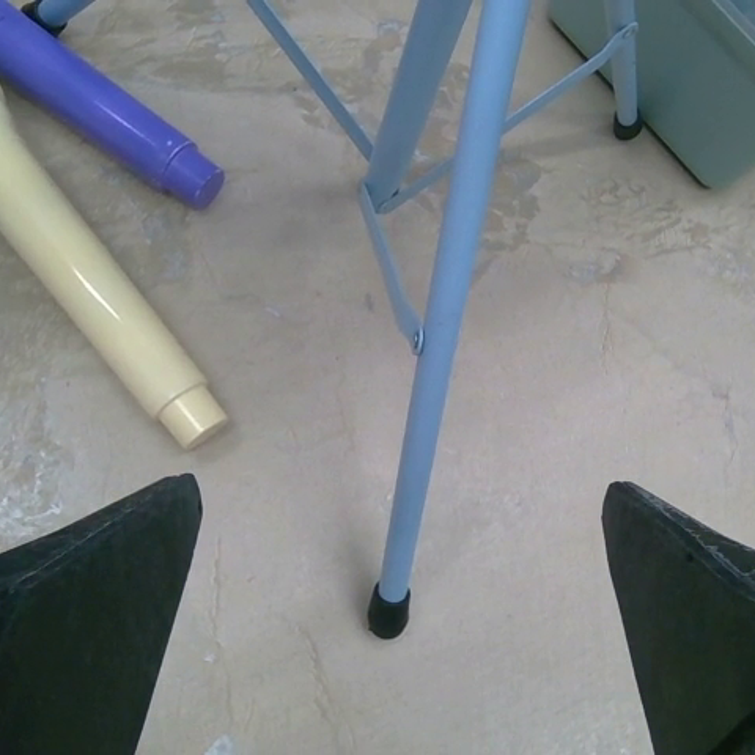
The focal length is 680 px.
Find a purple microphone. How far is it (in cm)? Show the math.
Location: (5, 43)
Opposite edges: (43, 104), (76, 55)
Size in the image = √((76 - 43)² + (104 - 55)²) = 59 px
Physical size ≈ 3.1 cm
Distance = focal length × physical size / size in the image = 680 × 3.1 / 59 = 35.7 cm
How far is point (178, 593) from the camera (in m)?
0.136
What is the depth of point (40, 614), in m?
0.087
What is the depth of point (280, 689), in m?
0.307
